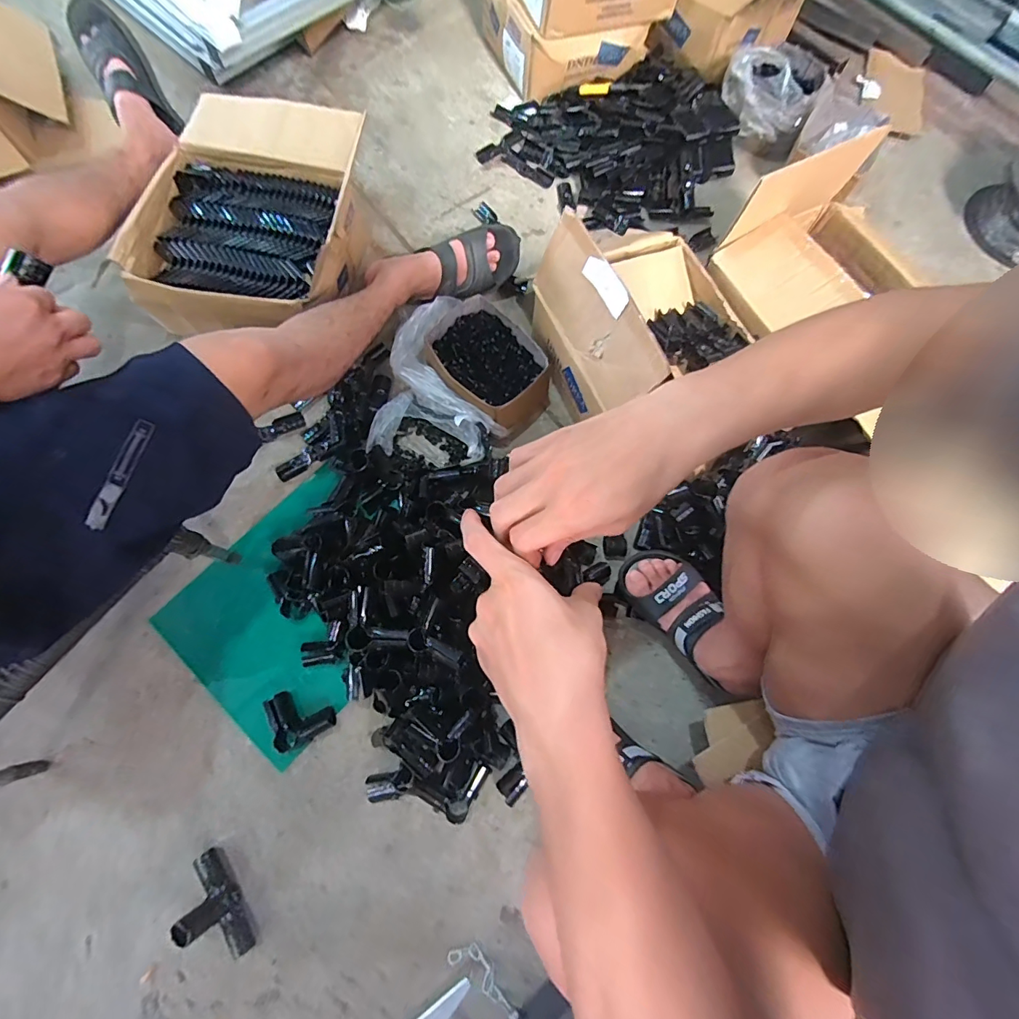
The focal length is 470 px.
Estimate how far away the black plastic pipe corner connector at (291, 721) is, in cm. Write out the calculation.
Edges: (266, 715), (336, 715)
True span ≈ 10.2 cm
Span in the image = 336 − 266 = 70 px
Distance = focal length × true span / span in the image = 470 × 10.2 / 70 = 68.5 cm
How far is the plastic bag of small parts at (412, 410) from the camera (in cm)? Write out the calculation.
Edges: (368, 434), (484, 440)
True span ≈ 20.0 cm
Span in the image = √((484 − 368)² + (440 − 434)²) = 116 px
Distance = focal length × true span / span in the image = 470 × 20.0 / 116 = 81.0 cm
